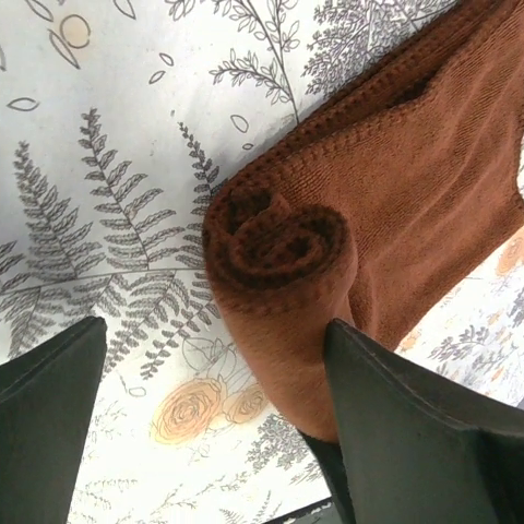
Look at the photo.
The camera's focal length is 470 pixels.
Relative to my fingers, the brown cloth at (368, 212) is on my right.
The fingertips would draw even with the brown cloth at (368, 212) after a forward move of 0.065 m.
